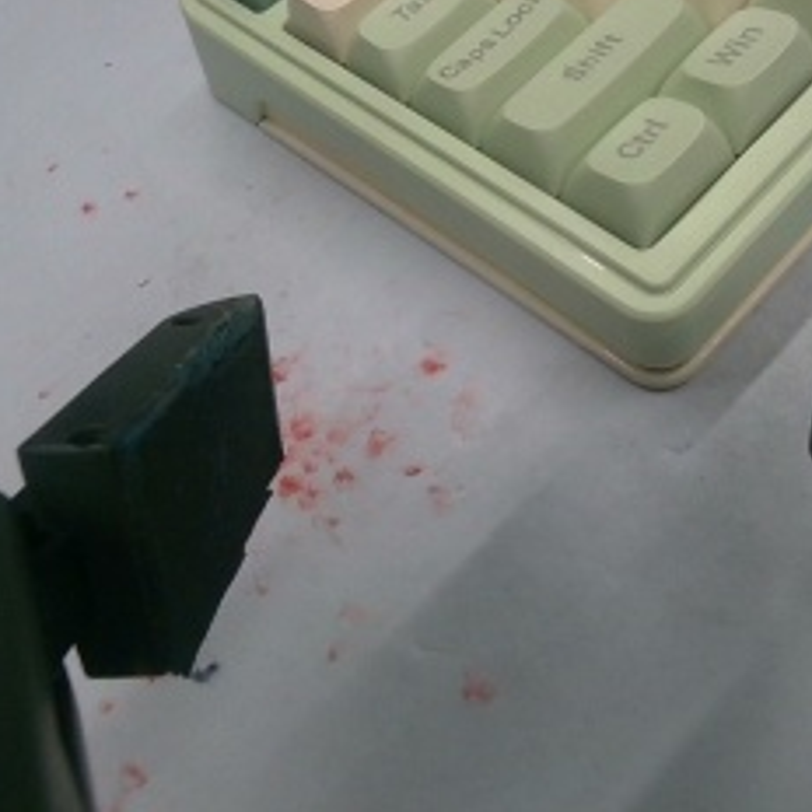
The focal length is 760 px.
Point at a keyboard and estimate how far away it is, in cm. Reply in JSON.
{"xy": [617, 127], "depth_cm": 11.9}
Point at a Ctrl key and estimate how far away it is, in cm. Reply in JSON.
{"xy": [645, 173], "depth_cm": 11.3}
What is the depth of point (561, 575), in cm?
11.8
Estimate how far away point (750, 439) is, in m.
0.121
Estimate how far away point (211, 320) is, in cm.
9.2
